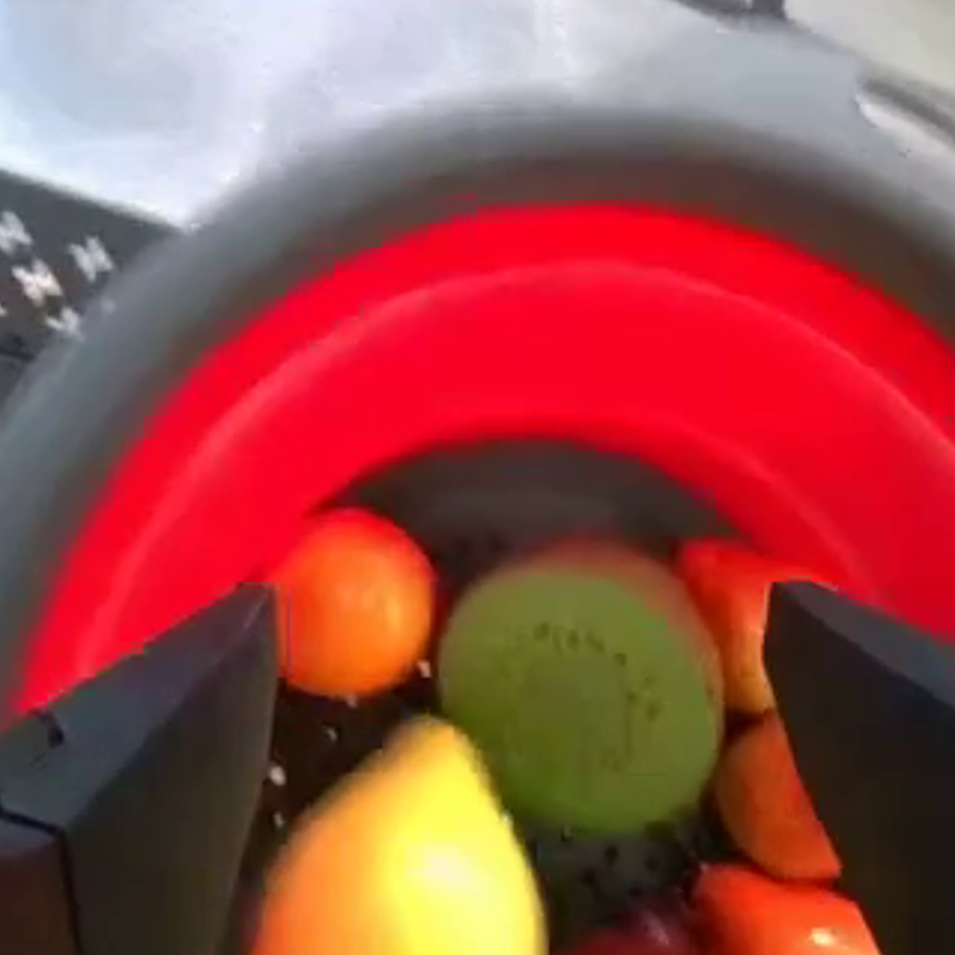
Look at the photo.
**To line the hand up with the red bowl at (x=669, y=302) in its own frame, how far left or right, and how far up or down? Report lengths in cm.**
2.6 cm right; 2.2 cm up

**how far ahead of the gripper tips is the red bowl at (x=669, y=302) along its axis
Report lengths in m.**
around 0.061 m

